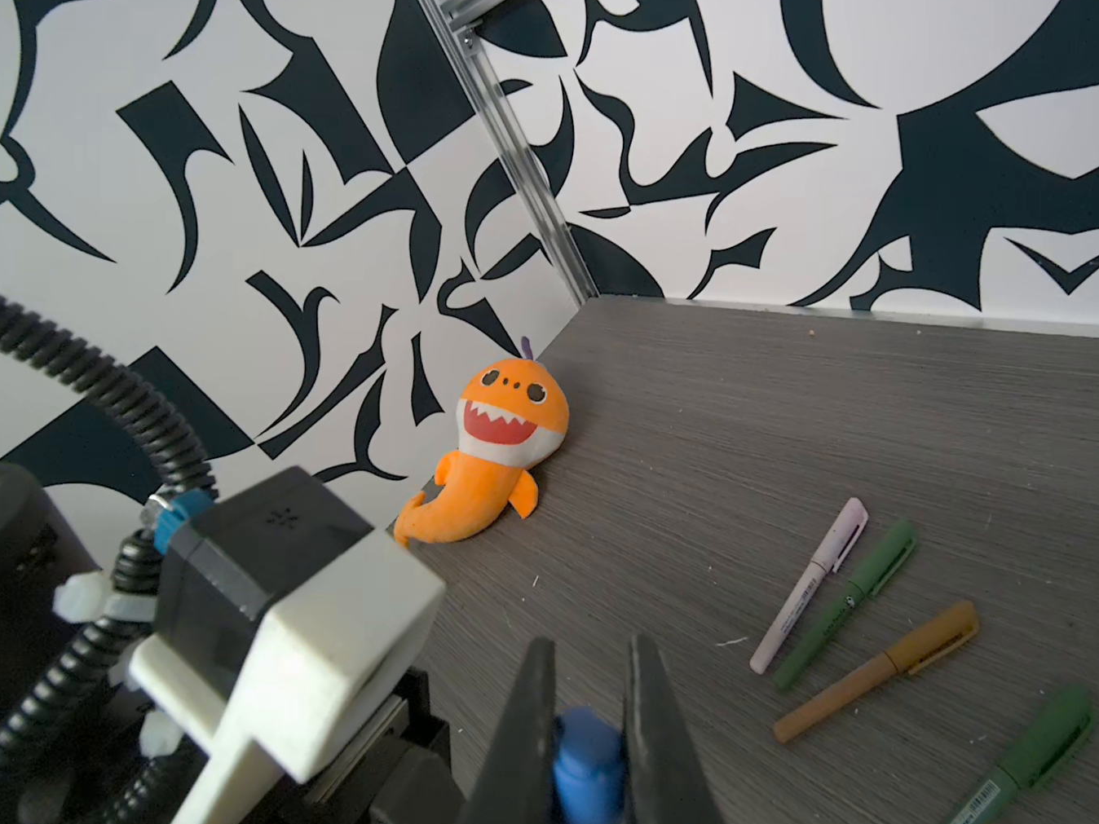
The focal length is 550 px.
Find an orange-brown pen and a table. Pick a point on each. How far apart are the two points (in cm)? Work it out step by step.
Orange-brown pen: pixel (874, 671), depth: about 32.5 cm
Table: pixel (1026, 451), depth: about 38.9 cm
Gap in the image plane: about 18.1 cm
Depth gap = 38.9 - 32.5 = 6.4 cm
Distance = sqrt(gap in the image plane^2 + depth gap^2) = sqrt(18.1^2 + 6.4^2) = 19.2 cm
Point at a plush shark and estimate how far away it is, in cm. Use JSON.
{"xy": [492, 468], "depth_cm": 56.2}
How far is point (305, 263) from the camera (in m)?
0.630
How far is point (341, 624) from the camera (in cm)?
10.2
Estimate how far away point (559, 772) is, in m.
0.070
